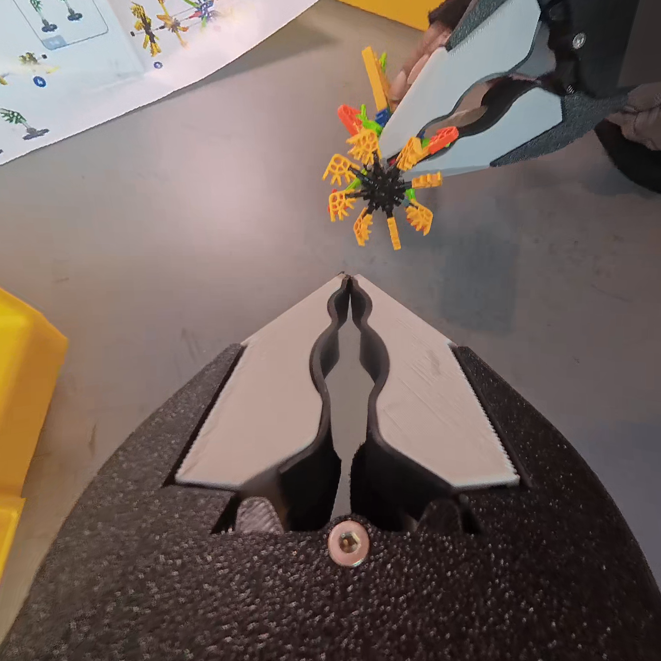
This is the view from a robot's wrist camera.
1. Can you tell me which is farther away, the spot at x=327, y=94 or the grey table at x=160, y=222?
the spot at x=327, y=94
2. Quick one: the white instruction sheet at x=68, y=6 nearer the lens than the spot at x=609, y=417? True or false?
false
3. Is the model at x=381, y=190 less than 310 mm away from where the picture was taken? True or false?
true
